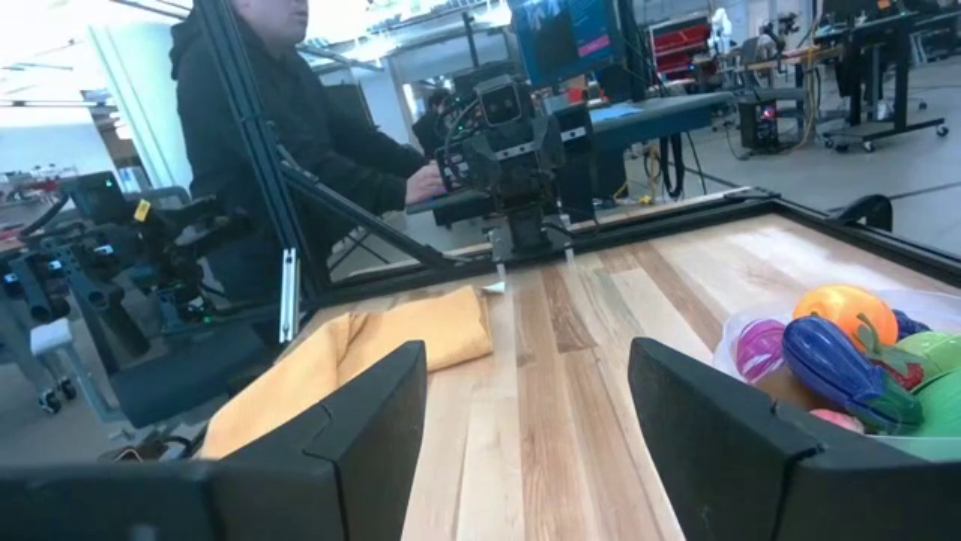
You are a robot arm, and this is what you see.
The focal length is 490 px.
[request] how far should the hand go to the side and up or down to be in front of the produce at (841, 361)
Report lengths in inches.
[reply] right by 7.2 in and down by 3.1 in
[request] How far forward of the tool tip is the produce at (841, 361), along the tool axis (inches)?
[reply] ~5.2 in
